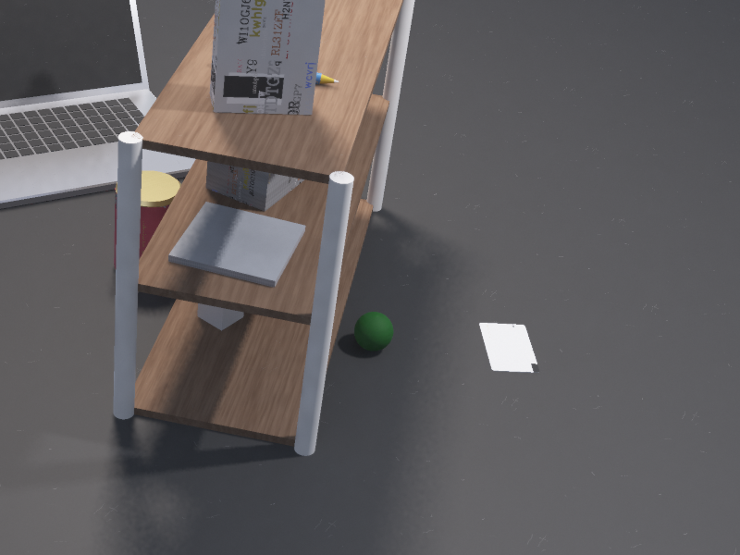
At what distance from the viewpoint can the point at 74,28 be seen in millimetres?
1689

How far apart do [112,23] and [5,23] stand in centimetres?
14.9

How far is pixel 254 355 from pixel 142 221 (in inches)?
7.64

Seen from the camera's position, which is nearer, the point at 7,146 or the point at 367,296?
the point at 367,296

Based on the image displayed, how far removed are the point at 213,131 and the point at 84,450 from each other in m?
0.332

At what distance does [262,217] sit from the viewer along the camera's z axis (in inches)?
48.21

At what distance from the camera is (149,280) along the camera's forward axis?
1.125 m

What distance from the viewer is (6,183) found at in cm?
149.8

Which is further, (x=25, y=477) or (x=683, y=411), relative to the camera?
(x=683, y=411)

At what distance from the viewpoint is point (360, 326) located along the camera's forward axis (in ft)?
4.330

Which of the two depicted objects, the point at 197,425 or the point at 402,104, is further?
the point at 402,104

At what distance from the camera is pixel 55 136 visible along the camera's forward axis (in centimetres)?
160.7

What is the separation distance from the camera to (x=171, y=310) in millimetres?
1339

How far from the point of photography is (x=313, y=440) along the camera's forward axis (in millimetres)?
1183

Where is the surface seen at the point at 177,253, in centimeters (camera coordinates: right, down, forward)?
(-18.1, -2.2, 115.3)

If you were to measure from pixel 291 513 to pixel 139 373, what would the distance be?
24.3cm

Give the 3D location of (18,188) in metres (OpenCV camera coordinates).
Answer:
(-0.426, -0.108, 1.493)

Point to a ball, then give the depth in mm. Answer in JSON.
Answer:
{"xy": [374, 331], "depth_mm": 1313}
